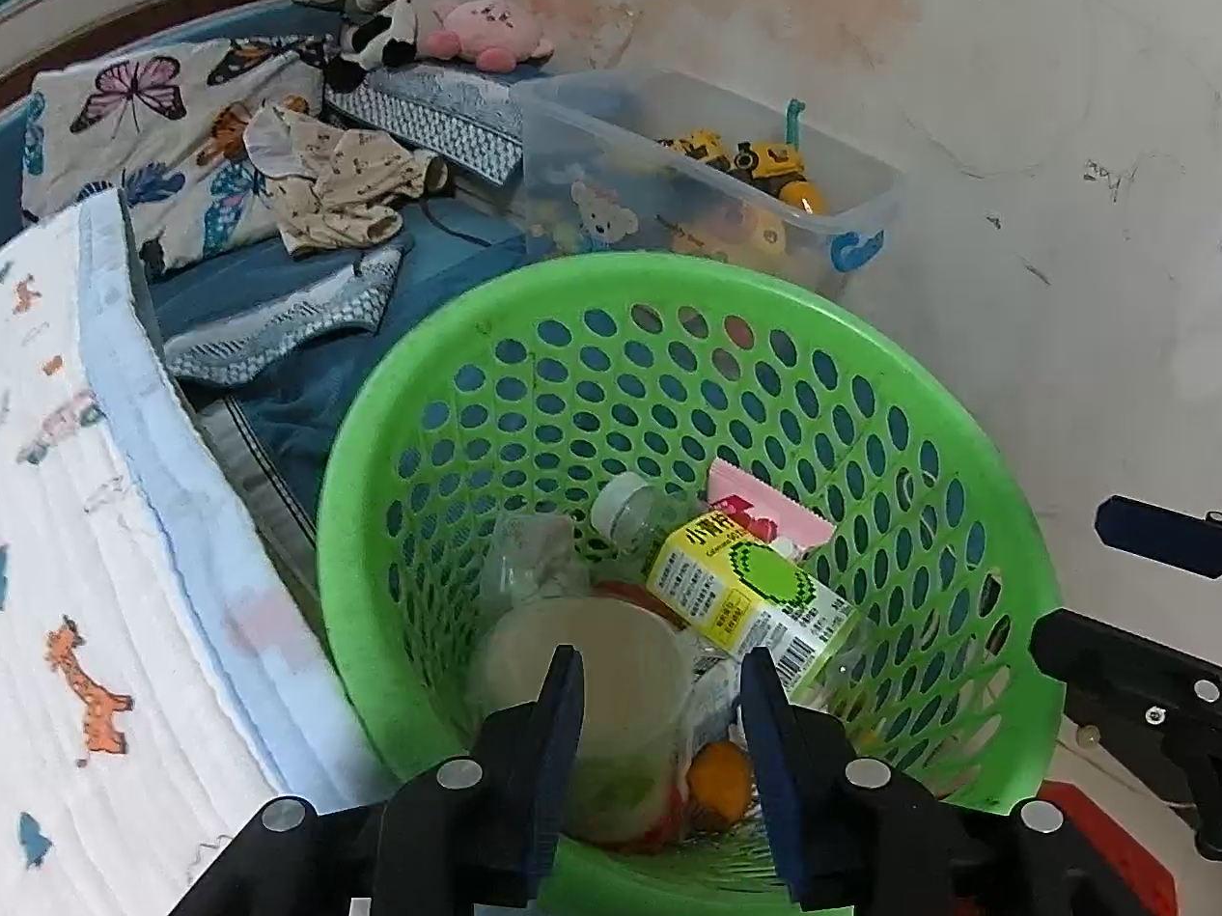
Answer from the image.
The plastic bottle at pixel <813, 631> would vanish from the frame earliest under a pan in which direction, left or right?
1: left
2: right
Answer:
1
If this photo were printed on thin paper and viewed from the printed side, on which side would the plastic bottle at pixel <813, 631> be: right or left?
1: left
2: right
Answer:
2
